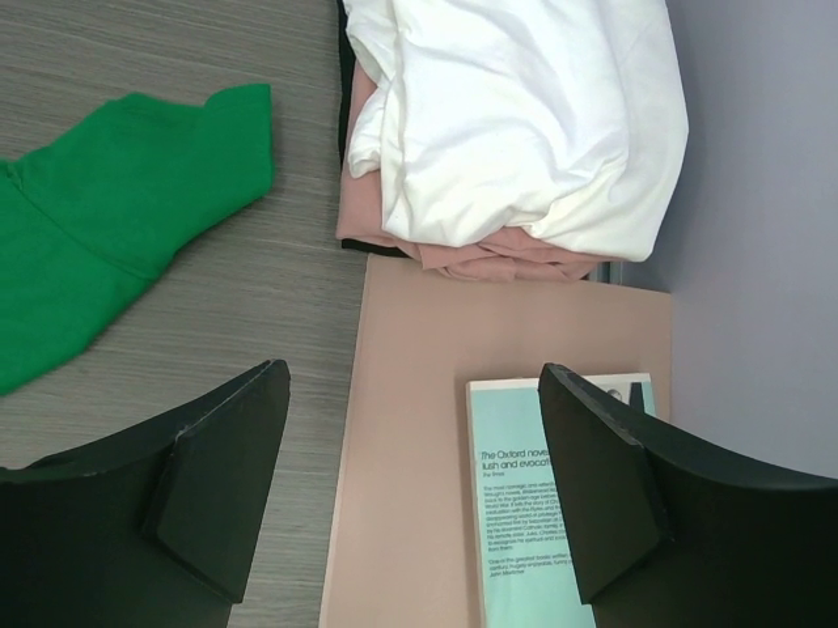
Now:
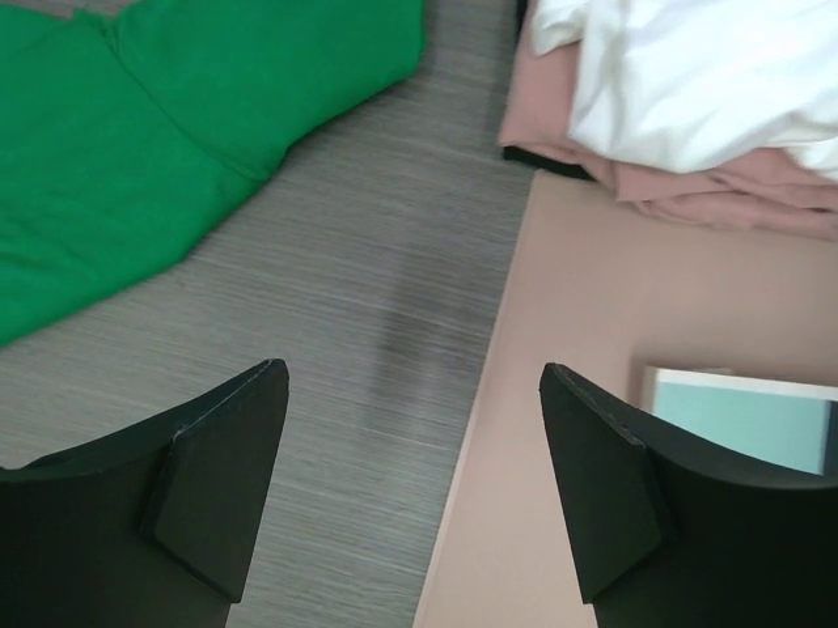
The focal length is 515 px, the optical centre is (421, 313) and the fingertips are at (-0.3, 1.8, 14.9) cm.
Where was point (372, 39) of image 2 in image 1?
[235, 170]
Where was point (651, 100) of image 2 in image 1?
[427, 204]
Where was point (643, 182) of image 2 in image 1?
[438, 255]
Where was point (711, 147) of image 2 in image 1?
[471, 229]
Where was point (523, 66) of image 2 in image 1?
[346, 184]
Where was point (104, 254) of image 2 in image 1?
[10, 353]
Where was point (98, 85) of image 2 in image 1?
[2, 215]
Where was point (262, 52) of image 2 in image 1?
[148, 183]
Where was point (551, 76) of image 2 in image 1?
[367, 191]
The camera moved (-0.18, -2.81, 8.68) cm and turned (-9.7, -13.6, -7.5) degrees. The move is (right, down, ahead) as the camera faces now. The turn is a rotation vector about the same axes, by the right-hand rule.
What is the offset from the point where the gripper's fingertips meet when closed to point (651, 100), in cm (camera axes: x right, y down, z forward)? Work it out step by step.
In image 1: (427, 204)
Lens distortion: small
Without the rotation = (427, 204) rotated by (9.7, 13.6, 7.5) degrees = (577, 113)
Parallax in x = 577 − 651 = -74 px
Pixels from centre = 577 − 421 = 156 px
Depth = (focal length × move right − pixels from centre × move ahead) / parallax = (515 × (-0.18) − 156 × 8.68) / (-74) = (-92.7 − 1354.08) / (-74) = -1446.78 / (-74) = 19.6 cm
Right of the camera ≈ 8.8 cm
Down from the camera ≈ -8.2 cm
From the fingertips = (right, down, depth) − fingertips = (8.8, -8.2, 19.6) − (-0.3, 1.8, 14.9) = (9.1, -10.0, 4.7) cm
Would closing now pinch that exact spot? no
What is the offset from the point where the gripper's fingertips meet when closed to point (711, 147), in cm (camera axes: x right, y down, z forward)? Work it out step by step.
In image 1: (471, 229)
Lens distortion: small
Without the rotation = (471, 229) rotated by (9.7, 13.6, 7.5) degrees = (623, 145)
Parallax in x = 623 − 711 = -88 px
Pixels from centre = 623 − 421 = 202 px
Depth = (focal length × move right − pixels from centre × move ahead) / parallax = (515 × (-0.18) − 202 × 8.68) / (-88) = (-92.7 − 1753.36) / (-88) = -1846.06 / (-88) = 21.0 cm
Right of the camera ≈ 12.1 cm
Down from the camera ≈ -6.9 cm
From the fingertips = (right, down, depth) − fingertips = (12.1, -6.9, 21.0) − (-0.3, 1.8, 14.9) = (12.4, -8.7, 6.1) cm
Would closing now pinch that exact spot? no
